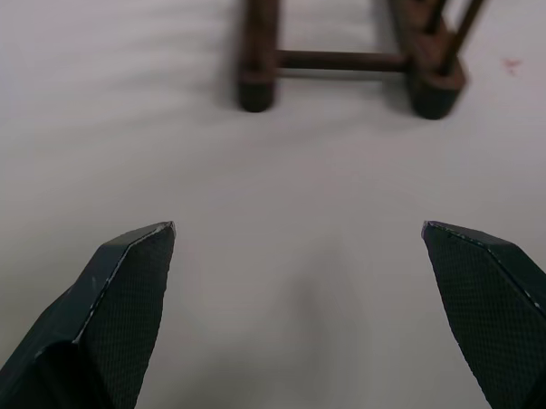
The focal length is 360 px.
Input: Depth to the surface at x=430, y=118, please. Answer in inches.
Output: ~7.5 inches
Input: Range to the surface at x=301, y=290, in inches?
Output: ~5.0 inches
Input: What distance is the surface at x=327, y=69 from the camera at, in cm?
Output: ~20.9 centimetres
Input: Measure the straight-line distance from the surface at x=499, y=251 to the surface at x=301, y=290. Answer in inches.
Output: ~2.7 inches
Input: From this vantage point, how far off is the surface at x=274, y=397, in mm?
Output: ~104 millimetres
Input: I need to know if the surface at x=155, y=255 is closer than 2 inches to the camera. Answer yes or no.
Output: no
